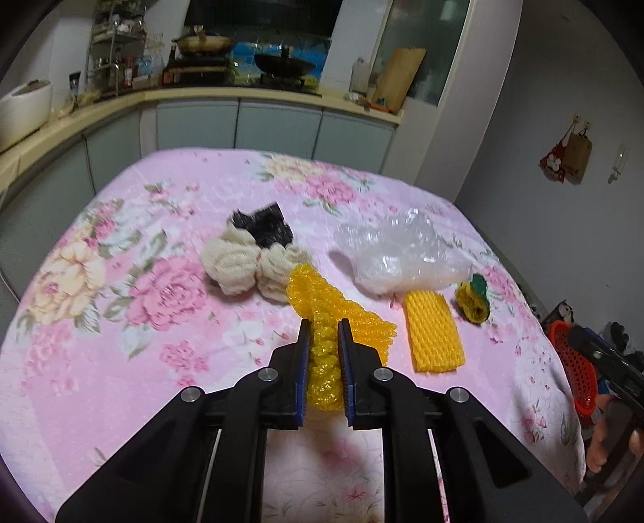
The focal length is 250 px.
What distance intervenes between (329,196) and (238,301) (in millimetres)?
217

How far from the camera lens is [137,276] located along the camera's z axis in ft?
0.575

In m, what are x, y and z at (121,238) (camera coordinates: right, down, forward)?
(-0.209, -0.030, 0.196)

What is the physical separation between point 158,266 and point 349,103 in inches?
42.93

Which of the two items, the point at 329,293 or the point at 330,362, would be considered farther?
the point at 329,293

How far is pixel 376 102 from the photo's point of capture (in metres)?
1.094

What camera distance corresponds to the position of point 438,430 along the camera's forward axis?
0.194ft

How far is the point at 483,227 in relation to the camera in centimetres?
200.5

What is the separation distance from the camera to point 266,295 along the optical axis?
7.64 inches

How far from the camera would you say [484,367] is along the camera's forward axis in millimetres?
190

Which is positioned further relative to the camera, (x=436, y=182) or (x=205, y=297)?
(x=436, y=182)

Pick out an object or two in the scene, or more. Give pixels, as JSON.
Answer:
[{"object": "crumpled yellow foam net", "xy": [322, 317]}, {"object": "clear plastic bag", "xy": [402, 257]}]

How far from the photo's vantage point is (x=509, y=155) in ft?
5.113

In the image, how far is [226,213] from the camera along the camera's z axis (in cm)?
26.5

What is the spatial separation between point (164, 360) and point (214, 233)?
142 mm

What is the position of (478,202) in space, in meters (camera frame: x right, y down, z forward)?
(1.529, -0.632, 2.018)

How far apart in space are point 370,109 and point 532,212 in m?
1.626

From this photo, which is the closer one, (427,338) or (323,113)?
(427,338)
